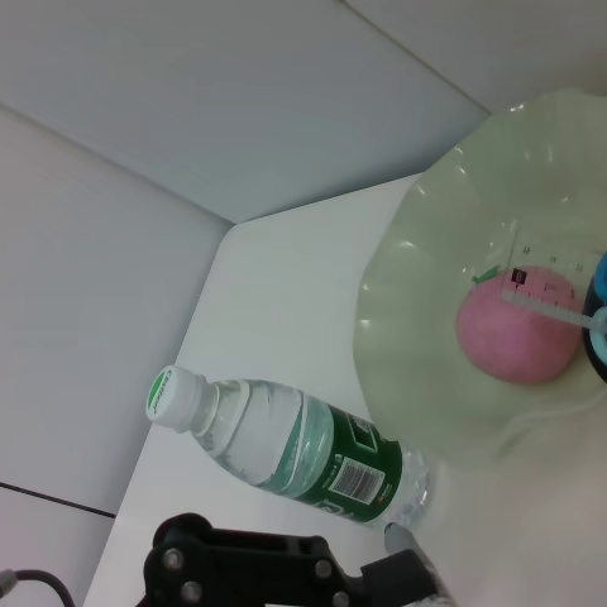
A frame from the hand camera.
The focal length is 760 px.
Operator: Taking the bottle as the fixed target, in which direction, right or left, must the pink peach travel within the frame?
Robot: left
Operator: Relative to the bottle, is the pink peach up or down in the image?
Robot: up
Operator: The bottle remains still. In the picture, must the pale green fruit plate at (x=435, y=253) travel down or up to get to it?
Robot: down
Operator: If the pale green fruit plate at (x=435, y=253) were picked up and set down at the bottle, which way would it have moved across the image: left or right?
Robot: left
